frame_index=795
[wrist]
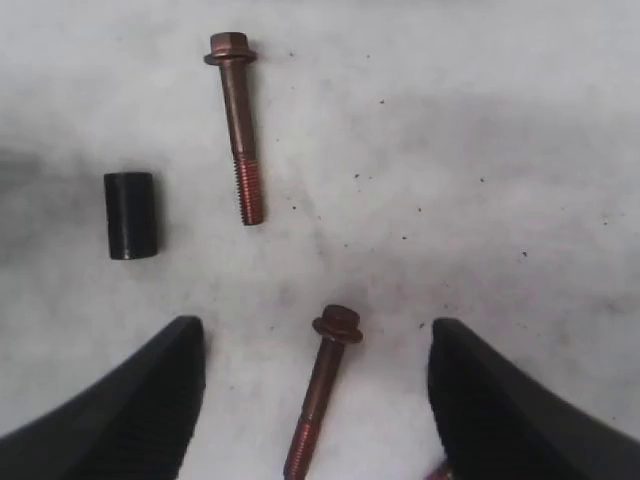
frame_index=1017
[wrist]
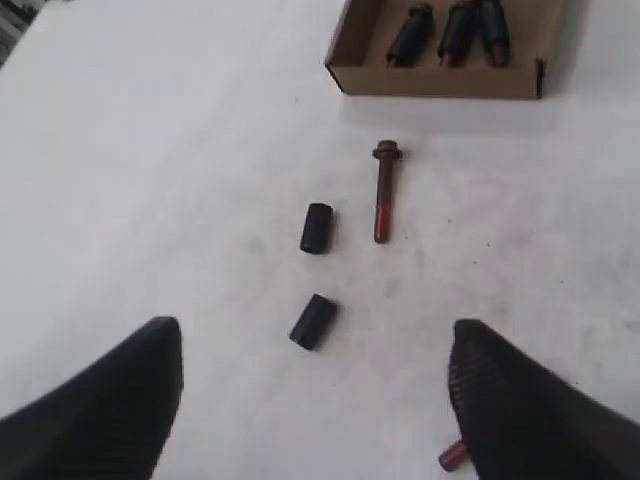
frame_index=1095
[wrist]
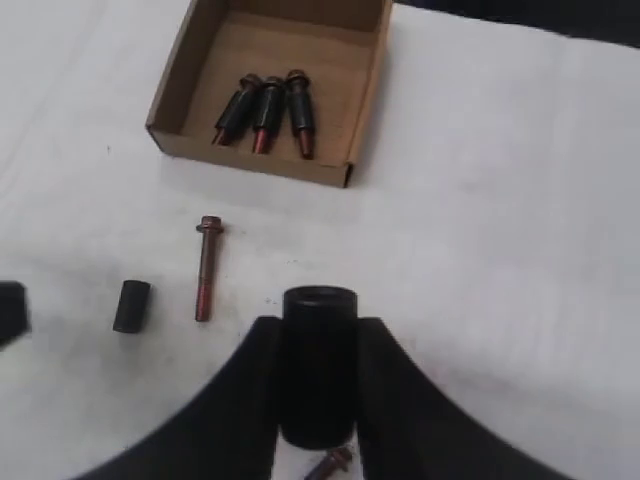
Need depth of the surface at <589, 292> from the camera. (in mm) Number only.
352

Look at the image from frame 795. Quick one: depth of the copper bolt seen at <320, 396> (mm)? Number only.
197

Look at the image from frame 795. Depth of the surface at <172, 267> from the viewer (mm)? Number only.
208

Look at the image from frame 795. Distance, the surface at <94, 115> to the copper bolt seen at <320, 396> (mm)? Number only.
149

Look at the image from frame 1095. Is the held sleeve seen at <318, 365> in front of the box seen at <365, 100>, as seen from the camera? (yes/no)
Yes

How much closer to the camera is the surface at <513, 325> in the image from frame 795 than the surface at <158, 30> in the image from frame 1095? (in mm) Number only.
230

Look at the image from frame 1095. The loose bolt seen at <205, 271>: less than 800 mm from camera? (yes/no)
Yes

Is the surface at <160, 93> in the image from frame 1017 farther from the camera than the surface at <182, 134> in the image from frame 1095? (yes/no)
Yes

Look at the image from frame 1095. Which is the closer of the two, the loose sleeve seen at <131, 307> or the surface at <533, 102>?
loose sleeve seen at <131, 307>

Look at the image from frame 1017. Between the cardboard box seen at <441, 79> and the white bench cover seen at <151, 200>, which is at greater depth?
white bench cover

